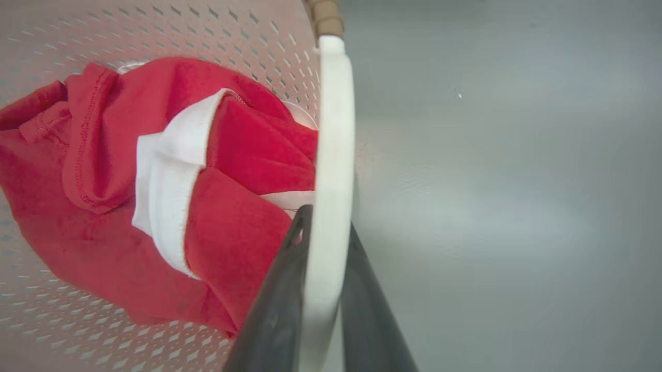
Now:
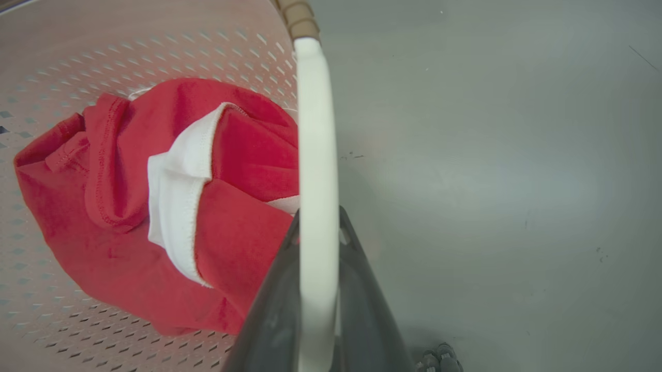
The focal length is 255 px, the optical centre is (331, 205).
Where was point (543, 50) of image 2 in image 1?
[579, 208]
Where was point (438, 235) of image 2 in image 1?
out of view
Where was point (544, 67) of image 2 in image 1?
[578, 237]
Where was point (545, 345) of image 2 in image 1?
out of view
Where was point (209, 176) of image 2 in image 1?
moved
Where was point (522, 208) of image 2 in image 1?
out of view
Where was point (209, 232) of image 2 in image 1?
moved
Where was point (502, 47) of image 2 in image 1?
[515, 198]
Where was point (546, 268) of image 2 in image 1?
out of view
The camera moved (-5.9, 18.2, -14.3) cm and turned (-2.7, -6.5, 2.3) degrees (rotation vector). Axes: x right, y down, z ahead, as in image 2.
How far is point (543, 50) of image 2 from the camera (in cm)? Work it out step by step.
Match in image 1: (579, 208)
Lens distortion: too large to triangulate
Estimated depth ≈ 30.8 cm
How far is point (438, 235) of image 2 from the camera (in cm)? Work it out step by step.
Match in image 1: out of view, so can't triangulate
Estimated depth ≈ 32.9 cm
